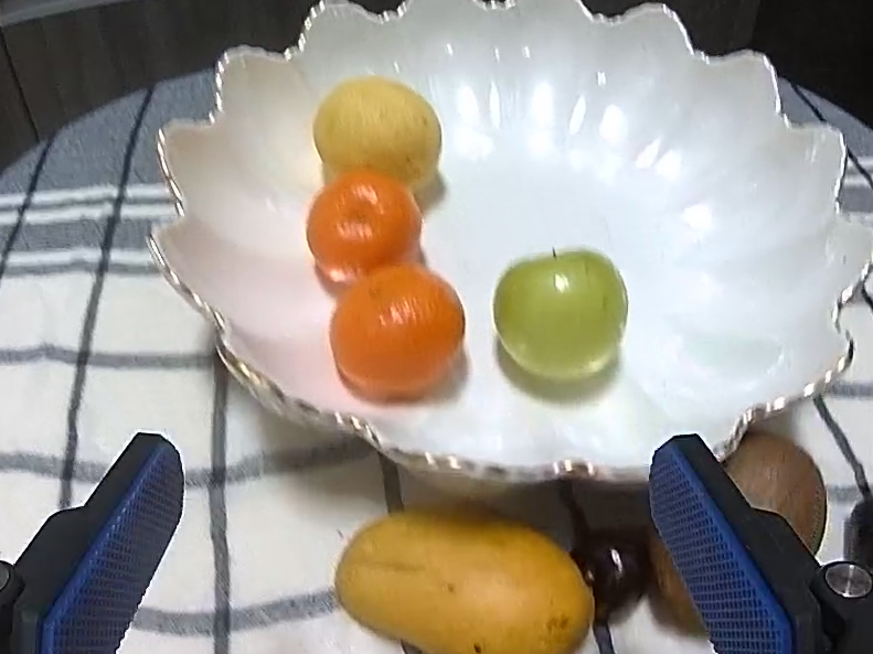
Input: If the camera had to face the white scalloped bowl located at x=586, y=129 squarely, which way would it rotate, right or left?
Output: right
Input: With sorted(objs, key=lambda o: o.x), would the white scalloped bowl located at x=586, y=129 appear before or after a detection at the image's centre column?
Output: after
